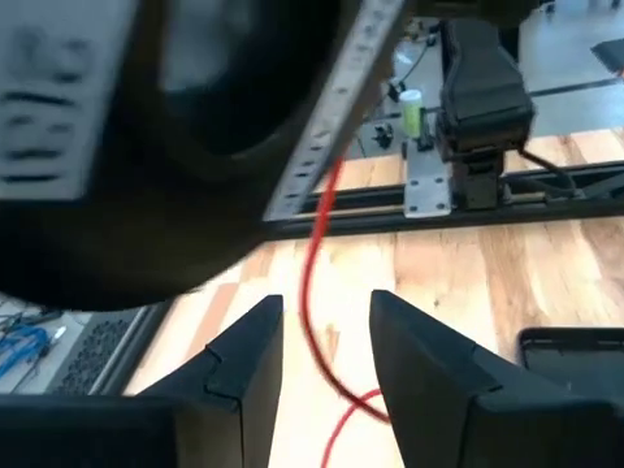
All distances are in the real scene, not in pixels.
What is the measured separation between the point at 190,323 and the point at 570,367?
14.61 inches

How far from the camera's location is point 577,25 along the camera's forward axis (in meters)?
2.709

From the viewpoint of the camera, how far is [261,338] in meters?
0.076

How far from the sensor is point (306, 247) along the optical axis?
0.532 meters

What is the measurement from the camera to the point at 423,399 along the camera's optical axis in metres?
0.075

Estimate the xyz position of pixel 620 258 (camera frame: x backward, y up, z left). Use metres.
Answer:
(-0.406, -0.023, -0.290)

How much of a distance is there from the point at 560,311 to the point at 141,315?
434 millimetres

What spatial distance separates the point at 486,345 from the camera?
36.9cm

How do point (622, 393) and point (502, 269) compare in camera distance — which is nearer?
point (622, 393)

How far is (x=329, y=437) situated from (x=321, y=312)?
13.3cm

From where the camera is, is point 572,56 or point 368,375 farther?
point 572,56

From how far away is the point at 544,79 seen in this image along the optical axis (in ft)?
7.391

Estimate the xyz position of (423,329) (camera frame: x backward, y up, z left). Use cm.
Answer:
(-8.2, -1.9, -2.1)

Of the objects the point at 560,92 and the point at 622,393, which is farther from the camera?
the point at 560,92

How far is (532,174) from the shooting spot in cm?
49.5

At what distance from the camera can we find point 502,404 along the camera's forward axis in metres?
0.055

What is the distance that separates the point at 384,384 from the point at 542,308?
0.348 metres

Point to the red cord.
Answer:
(307, 278)
